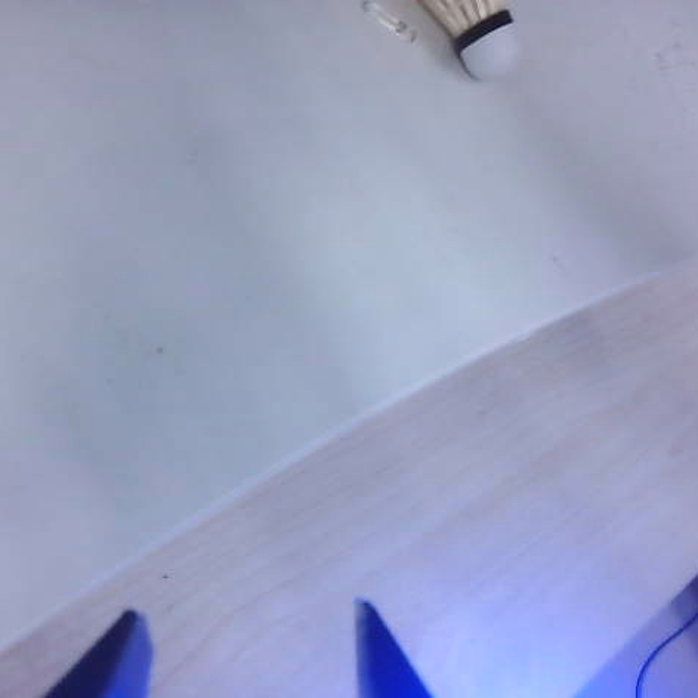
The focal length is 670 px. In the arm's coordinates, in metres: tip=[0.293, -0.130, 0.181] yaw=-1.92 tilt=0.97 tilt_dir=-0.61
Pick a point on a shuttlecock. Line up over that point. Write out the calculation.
Shuttlecock: at (479, 28)
Spot straight below the gripper: (141, 637)
Gap right in the picture ≈ 0.117 m
Gap up in the picture ≈ 0.262 m
Picture right, in the arm's axes = (cos(yaw), sin(yaw)) = (cos(-1.92), sin(-1.92)) = (-0.342, -0.940)
Picture up, in the arm's axes = (-sin(yaw), cos(yaw)) = (0.940, -0.342)
Move = gap right × picture right + gap up × picture up = 0.117 × (-0.342, -0.940) + 0.262 × (0.940, -0.342) = (0.206, -0.200) m
Goal = tip + move = (0.293, -0.130) + (0.206, -0.200) = (0.499, -0.330) m
Length of the move = √(0.206² + (-0.200)²) = 0.287 m
Lined up before the move (within 0.02 m)? 0.287 ≥ 0.02, so no
